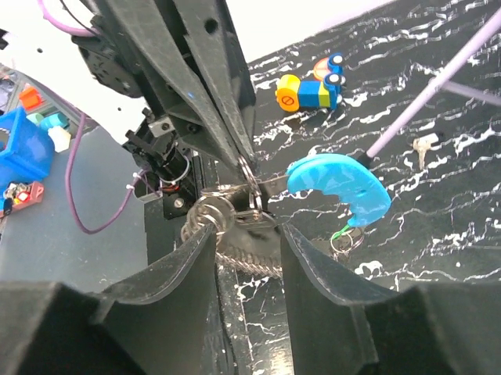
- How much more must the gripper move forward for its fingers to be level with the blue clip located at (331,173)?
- Close to 2.9 cm.
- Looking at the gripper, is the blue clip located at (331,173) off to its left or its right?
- My answer: right.
